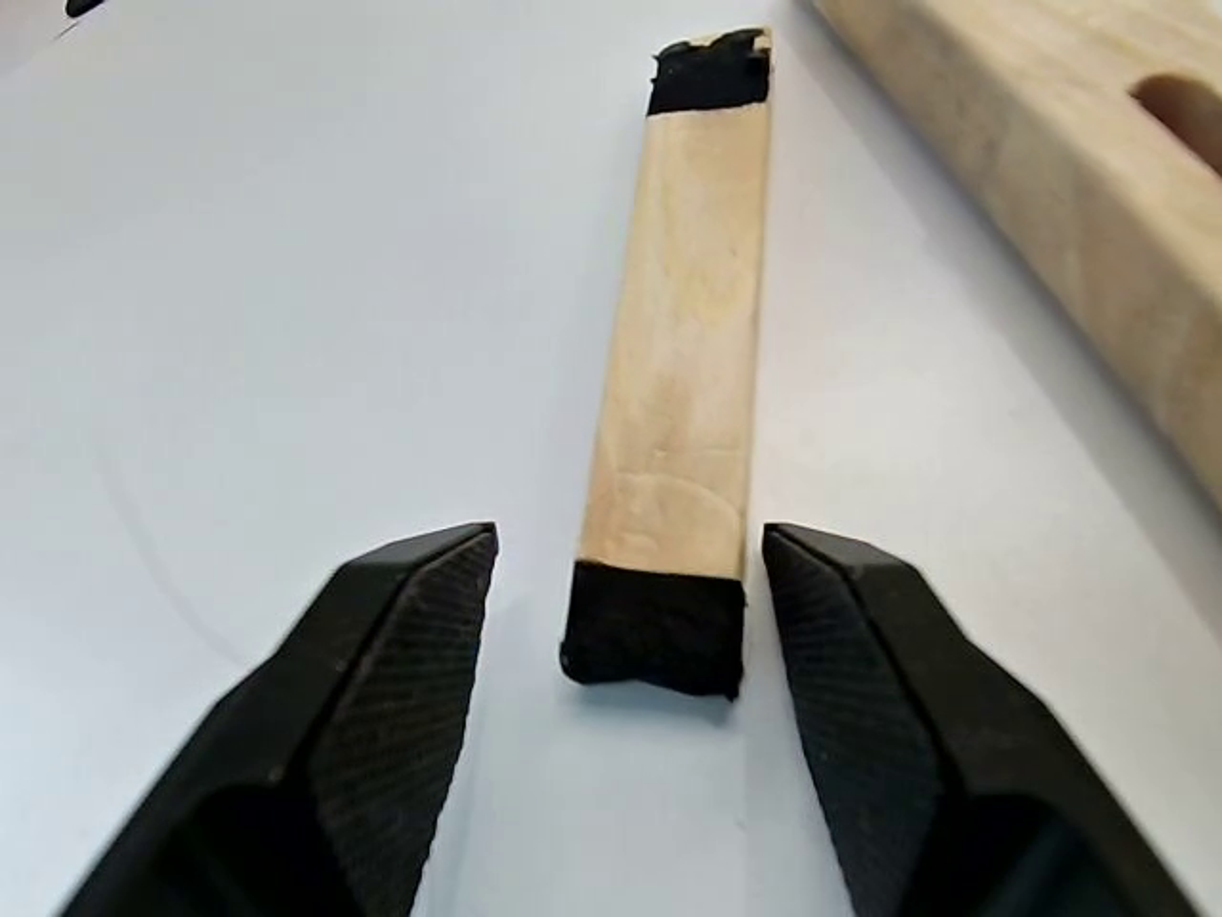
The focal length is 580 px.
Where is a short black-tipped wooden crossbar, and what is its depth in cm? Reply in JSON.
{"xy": [678, 383], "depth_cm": 10.3}
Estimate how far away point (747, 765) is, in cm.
8.9
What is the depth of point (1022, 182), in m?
0.101
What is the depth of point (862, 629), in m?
0.064
